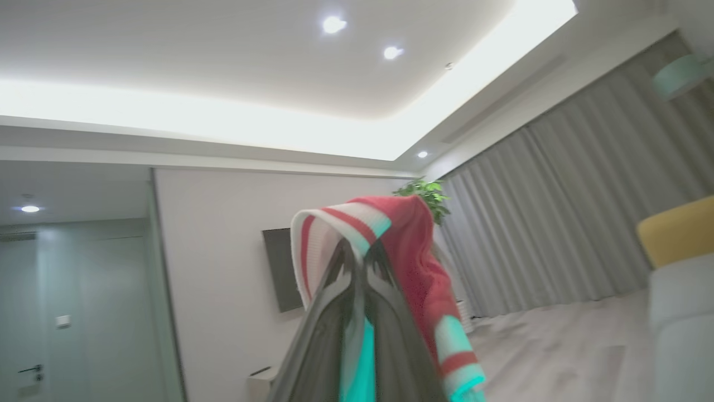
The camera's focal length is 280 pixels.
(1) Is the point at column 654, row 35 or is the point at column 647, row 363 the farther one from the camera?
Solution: The point at column 654, row 35.
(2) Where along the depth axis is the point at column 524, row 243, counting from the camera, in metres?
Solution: 3.31 m.
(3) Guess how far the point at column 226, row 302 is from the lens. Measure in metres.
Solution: 2.11 m.
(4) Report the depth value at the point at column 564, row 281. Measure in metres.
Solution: 3.00 m.
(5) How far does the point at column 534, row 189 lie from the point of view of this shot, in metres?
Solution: 3.20 m.
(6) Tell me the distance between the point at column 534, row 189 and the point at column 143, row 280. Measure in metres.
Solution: 4.23 m.
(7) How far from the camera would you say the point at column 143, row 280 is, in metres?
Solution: 2.50 m.
